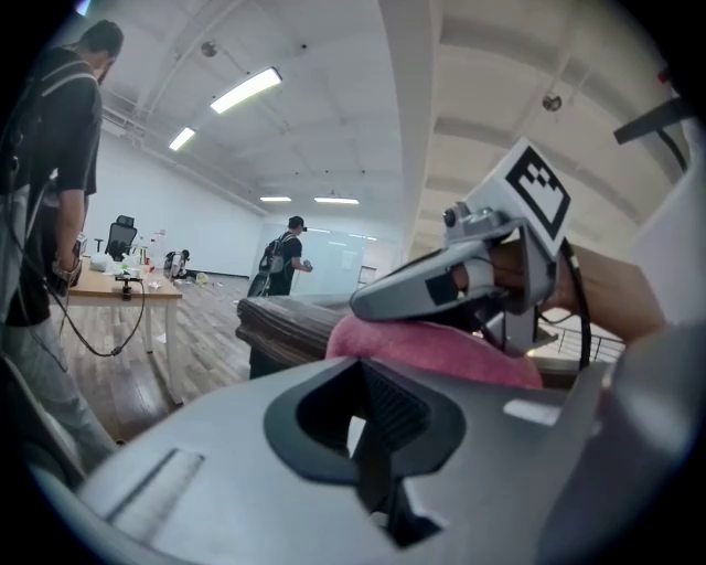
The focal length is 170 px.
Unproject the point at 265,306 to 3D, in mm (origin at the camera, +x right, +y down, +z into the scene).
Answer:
(-81, 29, 138)

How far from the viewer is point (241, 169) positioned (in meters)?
3.991

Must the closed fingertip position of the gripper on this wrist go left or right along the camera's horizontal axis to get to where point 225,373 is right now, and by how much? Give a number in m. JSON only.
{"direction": "left", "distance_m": 1.054}

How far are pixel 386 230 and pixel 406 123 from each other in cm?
403.0

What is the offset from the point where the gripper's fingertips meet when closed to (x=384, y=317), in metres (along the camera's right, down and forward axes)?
(0.013, -0.022, 0.010)

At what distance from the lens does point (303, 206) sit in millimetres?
5307

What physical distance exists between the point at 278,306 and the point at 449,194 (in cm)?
440.9

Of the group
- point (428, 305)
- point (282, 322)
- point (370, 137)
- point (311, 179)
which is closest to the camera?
point (428, 305)

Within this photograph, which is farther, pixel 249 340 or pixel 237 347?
pixel 237 347

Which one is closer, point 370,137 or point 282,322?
point 282,322

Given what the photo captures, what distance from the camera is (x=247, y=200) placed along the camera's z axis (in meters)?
4.635

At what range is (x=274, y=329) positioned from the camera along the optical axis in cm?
13.2

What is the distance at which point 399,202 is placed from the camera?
4.616 meters

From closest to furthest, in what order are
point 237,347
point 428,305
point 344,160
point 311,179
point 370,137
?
point 428,305
point 237,347
point 370,137
point 344,160
point 311,179

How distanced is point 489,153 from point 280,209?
6083 mm

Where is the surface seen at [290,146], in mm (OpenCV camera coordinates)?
(-1456, -2887, 3086)

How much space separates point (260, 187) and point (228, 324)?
5028 millimetres

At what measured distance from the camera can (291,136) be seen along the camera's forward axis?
277.7 cm

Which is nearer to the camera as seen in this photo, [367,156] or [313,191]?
[367,156]

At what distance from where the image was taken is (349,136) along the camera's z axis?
266.9cm

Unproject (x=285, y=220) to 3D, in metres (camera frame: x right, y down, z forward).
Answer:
(-2.443, -1.890, 5.422)

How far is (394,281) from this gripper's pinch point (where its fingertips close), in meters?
0.052

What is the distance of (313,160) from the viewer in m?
3.535

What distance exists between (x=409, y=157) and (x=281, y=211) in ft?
18.044

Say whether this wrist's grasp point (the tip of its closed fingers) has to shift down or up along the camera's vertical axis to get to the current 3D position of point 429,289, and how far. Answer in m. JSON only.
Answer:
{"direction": "up", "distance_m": 0.043}

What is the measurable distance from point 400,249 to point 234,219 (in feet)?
17.519

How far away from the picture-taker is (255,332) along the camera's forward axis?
0.444ft
